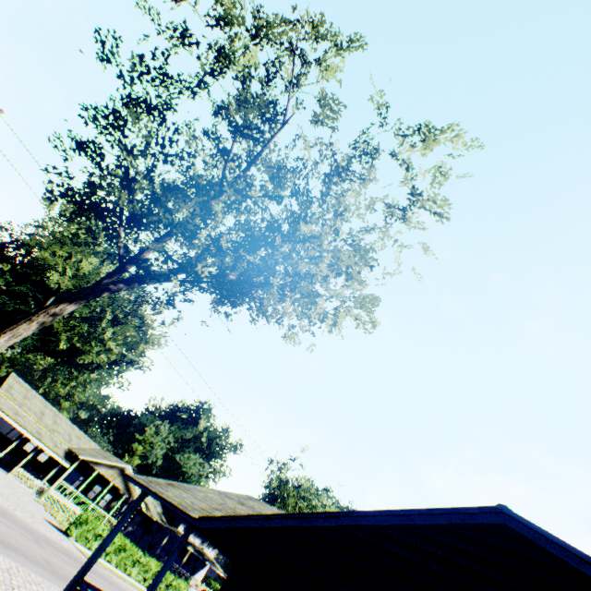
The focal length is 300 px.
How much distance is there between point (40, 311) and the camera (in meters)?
8.48

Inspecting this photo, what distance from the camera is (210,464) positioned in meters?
69.9

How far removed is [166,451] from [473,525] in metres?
78.8

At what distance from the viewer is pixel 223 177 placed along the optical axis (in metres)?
11.0

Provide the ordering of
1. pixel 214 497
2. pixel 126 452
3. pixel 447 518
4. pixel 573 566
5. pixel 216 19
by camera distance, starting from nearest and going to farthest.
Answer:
pixel 573 566
pixel 447 518
pixel 216 19
pixel 214 497
pixel 126 452

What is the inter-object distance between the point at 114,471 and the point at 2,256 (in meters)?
43.9

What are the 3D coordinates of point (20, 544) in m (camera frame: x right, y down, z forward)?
(-14.49, 13.13, 15.59)

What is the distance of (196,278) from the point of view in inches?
638

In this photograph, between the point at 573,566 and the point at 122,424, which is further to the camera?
the point at 122,424

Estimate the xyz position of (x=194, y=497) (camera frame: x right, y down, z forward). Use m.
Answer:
(-3.29, 6.57, 9.62)

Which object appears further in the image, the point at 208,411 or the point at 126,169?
the point at 208,411

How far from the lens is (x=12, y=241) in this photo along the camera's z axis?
5441cm

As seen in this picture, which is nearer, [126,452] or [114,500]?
[114,500]

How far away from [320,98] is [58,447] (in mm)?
43280

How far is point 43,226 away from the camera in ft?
102

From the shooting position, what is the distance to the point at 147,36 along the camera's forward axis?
25.0 feet

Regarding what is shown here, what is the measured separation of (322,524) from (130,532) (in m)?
53.0

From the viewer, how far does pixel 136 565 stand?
27.5 meters

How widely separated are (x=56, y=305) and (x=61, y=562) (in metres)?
19.2

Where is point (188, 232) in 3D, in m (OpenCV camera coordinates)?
(-3.35, -1.99, 9.27)

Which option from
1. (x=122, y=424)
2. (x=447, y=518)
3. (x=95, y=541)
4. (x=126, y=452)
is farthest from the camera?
(x=122, y=424)

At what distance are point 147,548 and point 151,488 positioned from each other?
50425 mm

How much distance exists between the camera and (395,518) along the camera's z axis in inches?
215
